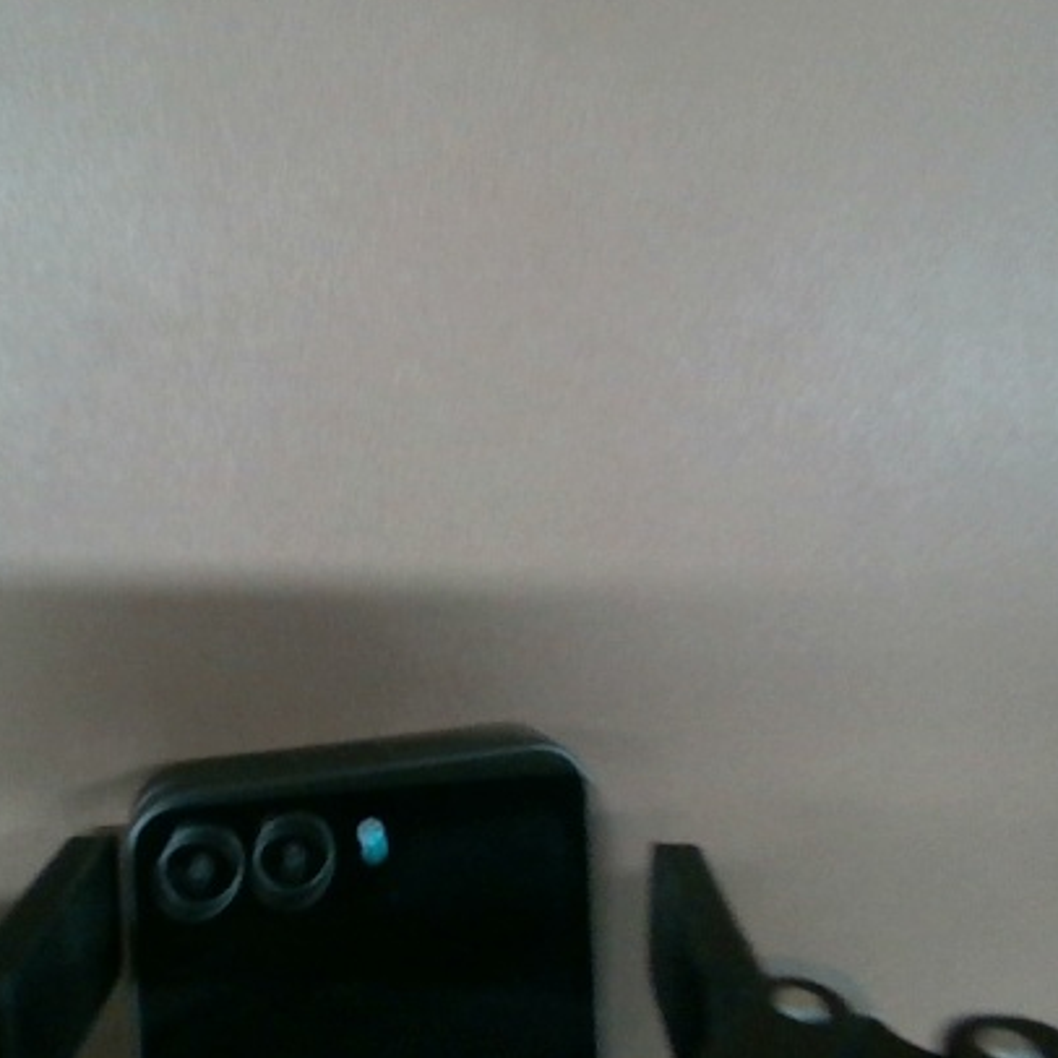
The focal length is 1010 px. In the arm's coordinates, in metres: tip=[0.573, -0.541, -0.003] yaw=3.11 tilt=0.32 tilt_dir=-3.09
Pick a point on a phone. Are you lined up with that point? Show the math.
Phone: pixel (363, 913)
Going straight down, the gripper lands at: (385, 875)
Error right in the picture ≈ -0.009 m
Error up in the picture ≈ 0.006 m (as if seen from straight overhead; perspective puts the point's pixel below the landing spot)
Picture right, in the arm's axes = (cos(yaw), sin(yaw)) = (cos(3.11), sin(3.11)) = (-1.000, 0.032)
Picture up, in the arm's axes = (-sin(yaw), cos(yaw)) = (-0.032, -1.000)
Move = error right × picture right + error up × picture up = -0.009 × (-1.000, 0.032) + 0.006 × (-0.032, -1.000) = (0.009, -0.006) m
Goal = tip + move = (0.573, -0.541) + (0.009, -0.006) = (0.582, -0.547) m
Distance to move = √(0.009² + (-0.006)²) = 0.011 m
Lined up (within 0.02 m)? 0.011 < 0.02, so yes
